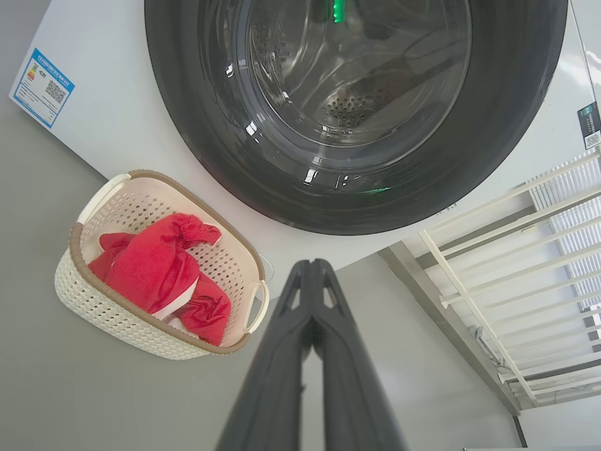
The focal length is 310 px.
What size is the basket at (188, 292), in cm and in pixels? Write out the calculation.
Actual size ≈ 29.9 cm
Edge pixels: (80, 215), (249, 336)
Size in pixels = √((249 − 80)² + (336 − 215)²) = 208 px
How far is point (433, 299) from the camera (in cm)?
192.1
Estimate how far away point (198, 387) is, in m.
0.55
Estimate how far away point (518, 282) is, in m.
1.91
